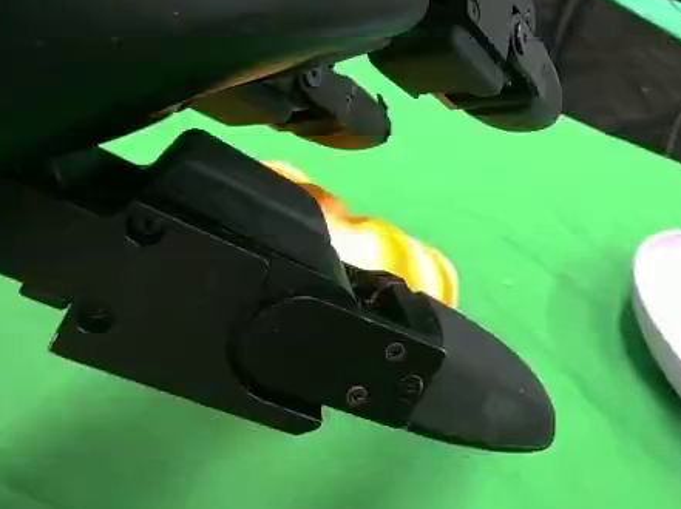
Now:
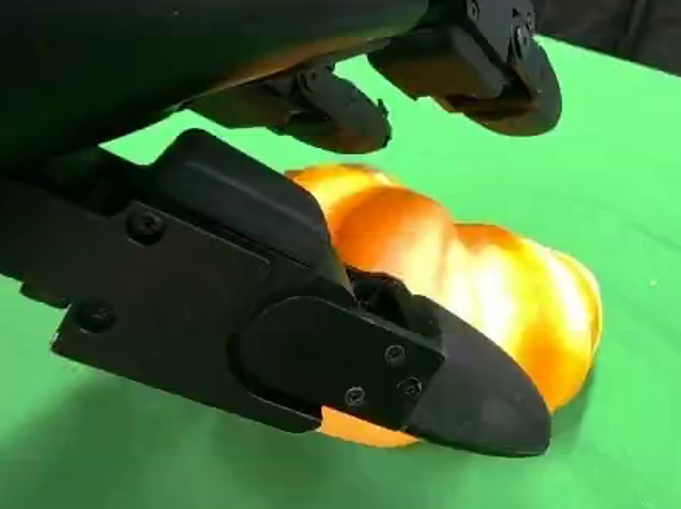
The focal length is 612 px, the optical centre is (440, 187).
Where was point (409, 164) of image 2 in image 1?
[320, 168]
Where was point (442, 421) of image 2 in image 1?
on the gripper
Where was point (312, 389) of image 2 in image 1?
on the gripper
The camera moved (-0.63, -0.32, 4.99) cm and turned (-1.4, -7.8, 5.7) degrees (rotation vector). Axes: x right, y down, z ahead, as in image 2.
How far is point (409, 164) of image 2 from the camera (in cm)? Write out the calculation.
Same point in image 1: (320, 168)
Lens distortion: small
Corrected for the turn = (320, 168) rotated by (1.4, 7.8, -5.7) degrees = (403, 161)
Parallax in x = 403 − 409 = -6 px, too small to triangulate
Depth ≈ 28.7 cm
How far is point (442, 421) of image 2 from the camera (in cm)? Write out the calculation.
Same point in image 1: it moves with the camera, so can't triangulate
Depth ≈ 9.4 cm
